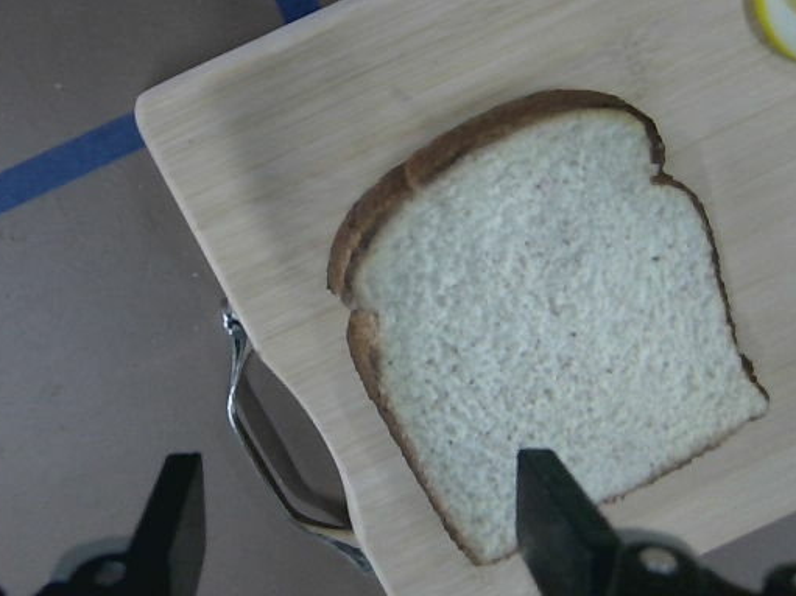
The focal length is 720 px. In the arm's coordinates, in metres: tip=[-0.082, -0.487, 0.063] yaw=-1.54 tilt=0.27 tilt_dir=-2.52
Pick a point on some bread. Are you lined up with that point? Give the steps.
Bread: at (527, 280)
Where the gripper would land: (317, 364)
Error right in the image ≈ 0.056 m
Error up in the image ≈ 0.027 m
Image right, in the arm's axes = (cos(yaw), sin(yaw)) = (cos(-1.54), sin(-1.54)) = (0.031, -1.000)
Image up, in the arm's axes = (-sin(yaw), cos(yaw)) = (1.000, 0.031)
Move = error right × image right + error up × image up = 0.056 × (0.031, -1.000) + 0.027 × (1.000, 0.031) = (0.029, -0.055) m
Goal = tip + move = (-0.082, -0.487) + (0.029, -0.055) = (-0.053, -0.542) m
Length of the move = √(0.029² + (-0.055)²) = 0.062 m
Lined up (within 0.02 m)? 0.062 ≥ 0.02, so no
